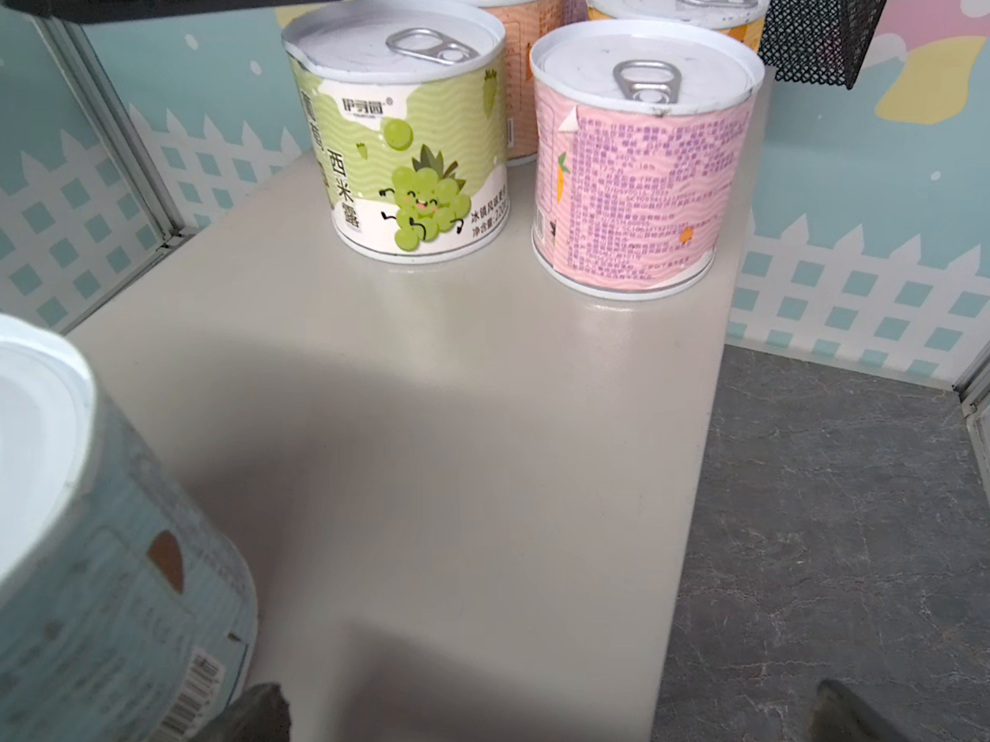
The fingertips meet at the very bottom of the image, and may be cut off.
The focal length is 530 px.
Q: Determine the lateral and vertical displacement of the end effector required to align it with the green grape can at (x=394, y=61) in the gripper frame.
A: left 1.9 inches, up 4.2 inches
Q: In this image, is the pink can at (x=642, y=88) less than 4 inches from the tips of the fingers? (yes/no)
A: no
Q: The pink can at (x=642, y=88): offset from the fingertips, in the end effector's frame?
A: right 1.2 inches, up 3.9 inches, forward 4.9 inches
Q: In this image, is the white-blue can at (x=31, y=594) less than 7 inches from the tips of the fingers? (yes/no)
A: yes
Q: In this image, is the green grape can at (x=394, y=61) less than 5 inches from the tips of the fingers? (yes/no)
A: no
